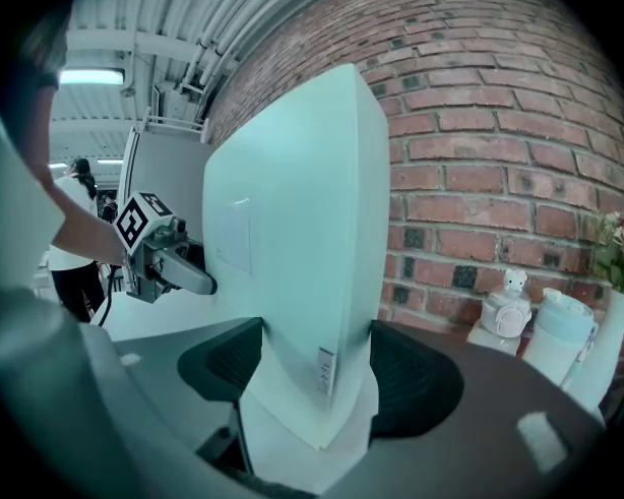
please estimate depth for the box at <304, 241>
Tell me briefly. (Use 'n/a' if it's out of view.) I'd say 69 mm.
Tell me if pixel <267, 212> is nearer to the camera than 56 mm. No.
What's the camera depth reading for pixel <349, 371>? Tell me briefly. Maybe 72 mm.
